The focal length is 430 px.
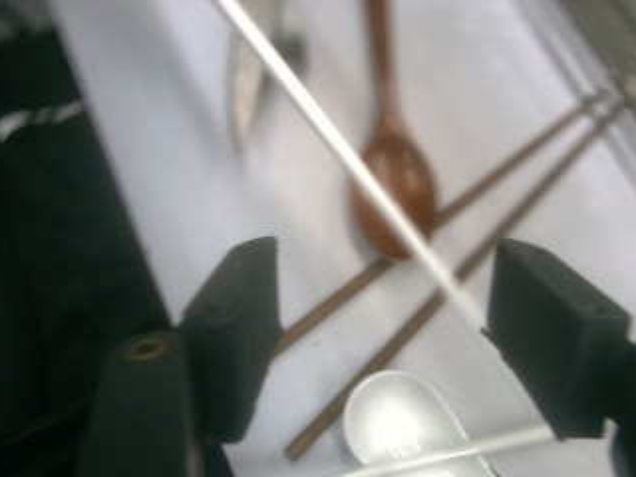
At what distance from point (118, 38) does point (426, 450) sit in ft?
0.843

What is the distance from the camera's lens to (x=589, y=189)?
0.713 feet

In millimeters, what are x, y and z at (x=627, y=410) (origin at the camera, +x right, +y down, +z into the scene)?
(46, 26, 62)

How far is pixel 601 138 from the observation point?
223mm

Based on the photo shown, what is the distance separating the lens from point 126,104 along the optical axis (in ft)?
0.753

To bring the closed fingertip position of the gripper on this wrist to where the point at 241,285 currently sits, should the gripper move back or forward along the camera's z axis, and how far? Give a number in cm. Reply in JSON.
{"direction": "back", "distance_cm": 3.2}

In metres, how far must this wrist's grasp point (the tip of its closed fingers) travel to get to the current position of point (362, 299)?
0.097

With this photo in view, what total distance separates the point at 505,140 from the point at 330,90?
97mm

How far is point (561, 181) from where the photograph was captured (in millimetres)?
218

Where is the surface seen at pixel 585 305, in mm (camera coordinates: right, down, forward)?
(44, 11, 67)

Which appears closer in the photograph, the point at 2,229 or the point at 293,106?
the point at 293,106

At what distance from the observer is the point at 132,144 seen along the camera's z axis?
225 millimetres

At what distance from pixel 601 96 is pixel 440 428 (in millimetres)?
197

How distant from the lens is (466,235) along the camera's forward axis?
21.3 centimetres

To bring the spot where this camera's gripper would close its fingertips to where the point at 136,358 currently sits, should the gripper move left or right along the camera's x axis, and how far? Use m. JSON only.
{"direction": "left", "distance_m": 0.043}

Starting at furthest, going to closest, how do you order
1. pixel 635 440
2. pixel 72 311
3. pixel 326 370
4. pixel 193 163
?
pixel 72 311 → pixel 193 163 → pixel 326 370 → pixel 635 440

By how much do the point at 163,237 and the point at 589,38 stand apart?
0.254 meters

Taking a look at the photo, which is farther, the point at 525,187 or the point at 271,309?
the point at 525,187

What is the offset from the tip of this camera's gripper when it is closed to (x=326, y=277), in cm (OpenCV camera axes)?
(-1.1, 1.0, 9.7)

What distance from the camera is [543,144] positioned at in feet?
0.732

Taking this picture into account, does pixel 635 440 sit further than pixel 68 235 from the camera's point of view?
No

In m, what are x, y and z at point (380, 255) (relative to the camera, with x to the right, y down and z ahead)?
(0.031, 0.008, 0.211)

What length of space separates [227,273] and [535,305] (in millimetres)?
59

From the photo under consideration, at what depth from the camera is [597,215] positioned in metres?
0.214

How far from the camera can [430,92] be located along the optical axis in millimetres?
230

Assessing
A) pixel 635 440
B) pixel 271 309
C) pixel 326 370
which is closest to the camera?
pixel 635 440

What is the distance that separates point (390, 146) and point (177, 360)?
0.165 meters
